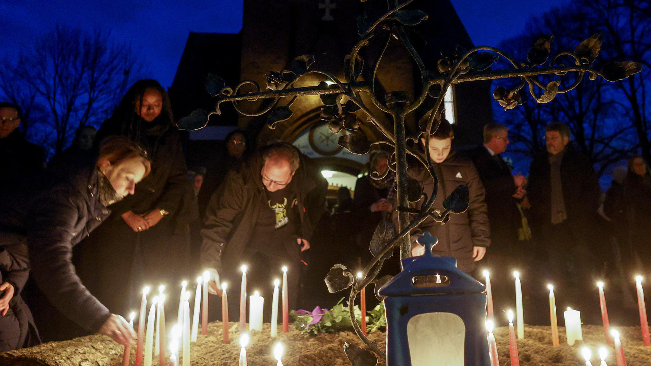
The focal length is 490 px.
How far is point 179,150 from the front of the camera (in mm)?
4590

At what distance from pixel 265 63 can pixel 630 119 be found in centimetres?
1479

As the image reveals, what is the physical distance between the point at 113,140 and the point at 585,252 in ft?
15.0

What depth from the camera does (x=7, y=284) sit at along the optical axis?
10.1 feet

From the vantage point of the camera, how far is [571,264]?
607cm

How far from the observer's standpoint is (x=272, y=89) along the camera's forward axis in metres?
1.57

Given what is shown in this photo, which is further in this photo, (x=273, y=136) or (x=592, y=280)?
(x=273, y=136)

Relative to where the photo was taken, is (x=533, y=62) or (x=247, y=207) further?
(x=247, y=207)

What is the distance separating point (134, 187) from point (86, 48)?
22.3m

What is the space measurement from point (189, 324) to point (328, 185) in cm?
1068

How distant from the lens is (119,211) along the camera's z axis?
4.37m

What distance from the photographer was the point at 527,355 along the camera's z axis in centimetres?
283

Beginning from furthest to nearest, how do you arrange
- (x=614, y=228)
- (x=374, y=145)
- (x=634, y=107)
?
(x=634, y=107), (x=614, y=228), (x=374, y=145)

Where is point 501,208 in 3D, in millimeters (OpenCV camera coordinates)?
(1972, 282, 5200)

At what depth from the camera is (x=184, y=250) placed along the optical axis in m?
5.05

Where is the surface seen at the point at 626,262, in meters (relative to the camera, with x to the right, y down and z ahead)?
(4.21, 1.13, 6.29)

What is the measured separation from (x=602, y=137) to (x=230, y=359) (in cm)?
2116

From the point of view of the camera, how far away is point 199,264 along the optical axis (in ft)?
15.2

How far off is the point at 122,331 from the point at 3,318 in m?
0.87

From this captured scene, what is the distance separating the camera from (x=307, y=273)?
6761mm

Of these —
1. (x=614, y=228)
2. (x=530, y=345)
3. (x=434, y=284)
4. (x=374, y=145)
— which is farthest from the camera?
(x=614, y=228)

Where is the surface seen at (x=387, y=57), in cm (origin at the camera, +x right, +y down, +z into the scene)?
(165, -329, 1247)

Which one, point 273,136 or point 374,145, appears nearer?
point 374,145
